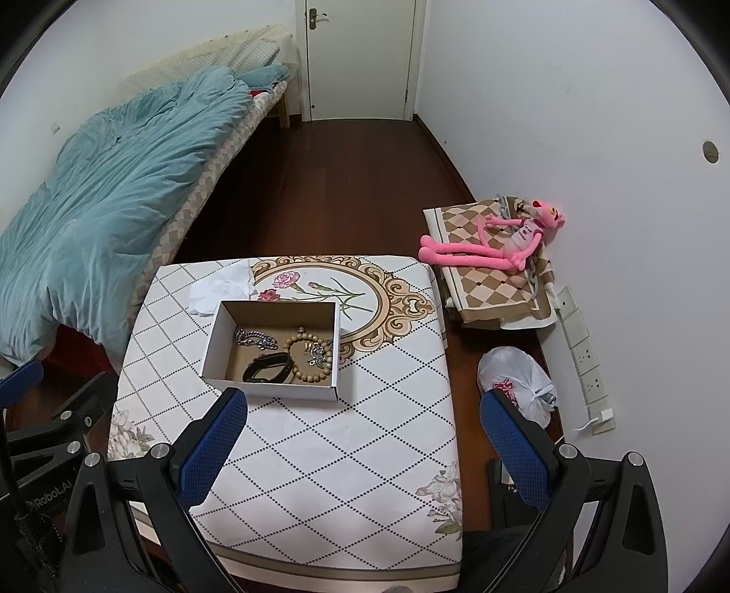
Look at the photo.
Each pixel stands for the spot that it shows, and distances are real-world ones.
Length of the straight line joining the spot at column 226, row 524 and the spot at column 391, row 467? 9.7 inches
Let me know how far beyond the spot at column 391, row 467 the spot at column 272, row 262 sits along the viewing direction. 7.0 inches
What's the depth of the spot at column 430, row 475 in this frame? 12.7 inches
Which is nearer in depth, the spot at column 226, row 524 or the spot at column 334, row 80? the spot at column 226, row 524
distance the spot at column 405, row 195 and the spot at column 430, row 475 52.4 inches
